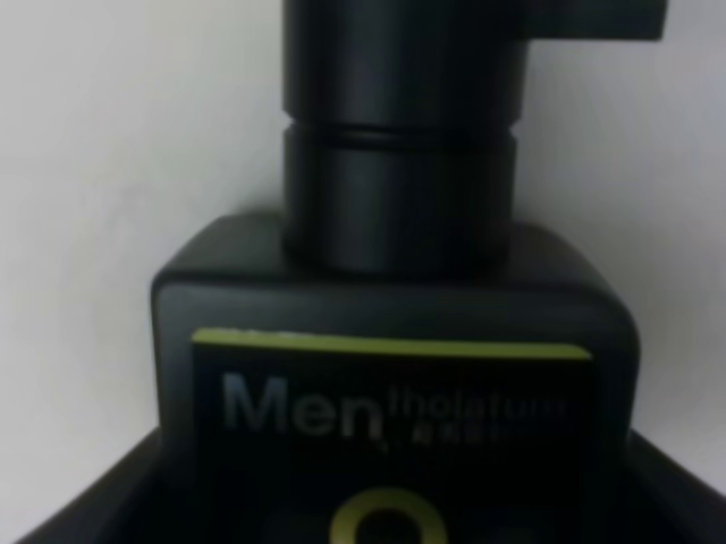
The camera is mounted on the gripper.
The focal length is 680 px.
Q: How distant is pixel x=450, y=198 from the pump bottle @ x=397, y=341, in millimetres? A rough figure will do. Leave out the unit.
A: 19
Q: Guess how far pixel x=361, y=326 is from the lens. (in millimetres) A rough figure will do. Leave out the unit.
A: 86
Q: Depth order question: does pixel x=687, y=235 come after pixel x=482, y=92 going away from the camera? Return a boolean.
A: True
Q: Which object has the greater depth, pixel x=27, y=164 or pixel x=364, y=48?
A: pixel x=27, y=164
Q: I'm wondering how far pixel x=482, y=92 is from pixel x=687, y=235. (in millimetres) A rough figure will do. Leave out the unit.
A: 68
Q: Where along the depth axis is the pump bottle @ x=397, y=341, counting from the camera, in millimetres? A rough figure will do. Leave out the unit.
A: 86
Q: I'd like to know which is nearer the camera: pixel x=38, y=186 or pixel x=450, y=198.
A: pixel x=450, y=198
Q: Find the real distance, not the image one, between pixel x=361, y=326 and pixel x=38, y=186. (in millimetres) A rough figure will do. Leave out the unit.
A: 78
